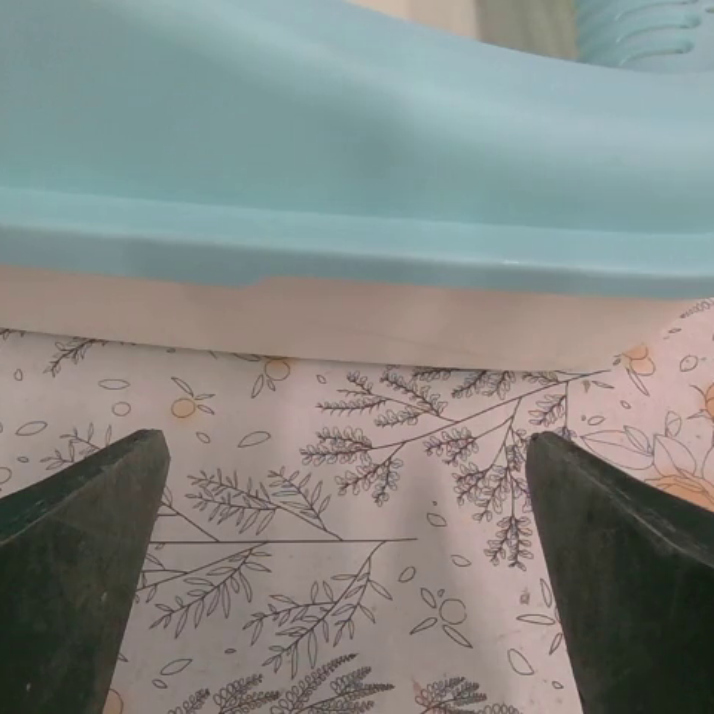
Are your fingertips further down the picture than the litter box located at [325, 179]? yes
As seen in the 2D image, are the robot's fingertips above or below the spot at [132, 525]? above
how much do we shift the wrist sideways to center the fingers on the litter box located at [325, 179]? left: 5 millimeters
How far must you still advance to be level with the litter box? 46 millimeters
